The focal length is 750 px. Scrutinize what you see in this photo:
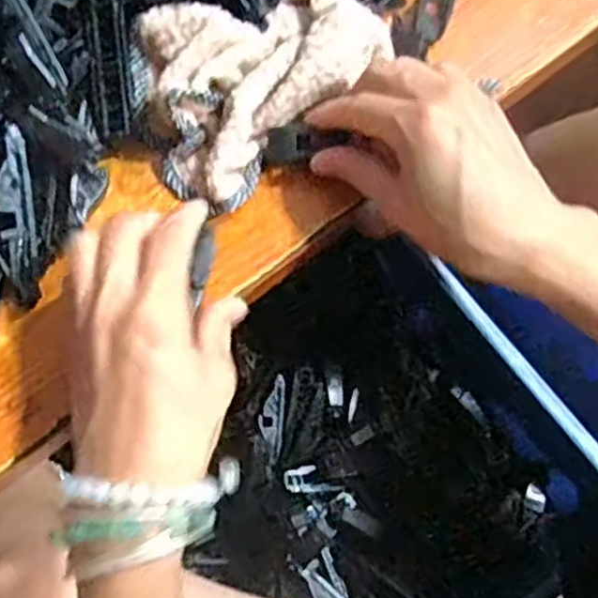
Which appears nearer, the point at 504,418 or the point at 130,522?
the point at 130,522

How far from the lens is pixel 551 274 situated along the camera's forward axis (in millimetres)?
323

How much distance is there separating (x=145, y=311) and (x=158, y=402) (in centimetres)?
3.5

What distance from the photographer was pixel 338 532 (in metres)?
0.630

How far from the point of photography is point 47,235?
349 millimetres

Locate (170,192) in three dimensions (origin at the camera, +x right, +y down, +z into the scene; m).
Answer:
(-0.065, -0.054, 0.376)

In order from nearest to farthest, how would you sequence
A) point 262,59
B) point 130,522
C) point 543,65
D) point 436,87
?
point 130,522
point 436,87
point 262,59
point 543,65

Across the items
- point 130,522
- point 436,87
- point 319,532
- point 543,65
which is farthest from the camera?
point 319,532

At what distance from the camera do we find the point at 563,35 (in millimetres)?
424

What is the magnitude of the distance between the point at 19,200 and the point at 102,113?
0.065 metres

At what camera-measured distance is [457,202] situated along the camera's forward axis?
31.9 cm

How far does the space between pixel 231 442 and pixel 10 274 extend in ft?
1.146

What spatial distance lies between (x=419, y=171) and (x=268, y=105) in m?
0.090

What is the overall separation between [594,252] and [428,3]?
17.8 centimetres

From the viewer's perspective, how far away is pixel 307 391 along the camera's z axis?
2.222 ft

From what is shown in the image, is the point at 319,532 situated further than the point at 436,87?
Yes

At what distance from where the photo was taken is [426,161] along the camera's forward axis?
318 mm

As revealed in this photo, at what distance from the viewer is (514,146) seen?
34.6 cm

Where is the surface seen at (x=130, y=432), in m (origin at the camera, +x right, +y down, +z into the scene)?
(-0.064, 0.050, 0.280)

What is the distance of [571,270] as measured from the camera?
1.056 feet

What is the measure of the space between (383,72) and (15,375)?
0.726ft

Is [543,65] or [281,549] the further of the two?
[281,549]

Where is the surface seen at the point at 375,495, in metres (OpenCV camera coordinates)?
(0.062, 0.164, 0.648)
